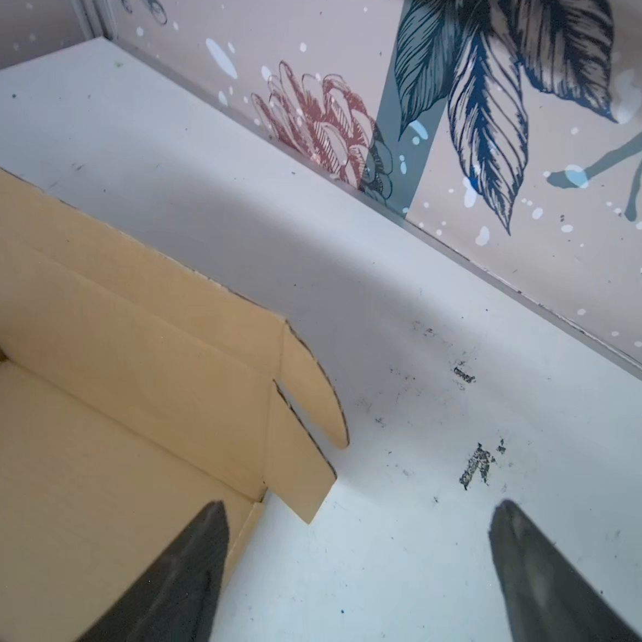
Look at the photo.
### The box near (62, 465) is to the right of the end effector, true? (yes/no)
No.

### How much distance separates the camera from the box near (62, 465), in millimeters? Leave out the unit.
311

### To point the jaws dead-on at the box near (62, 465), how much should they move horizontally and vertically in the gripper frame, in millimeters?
253 to the left and 161 down

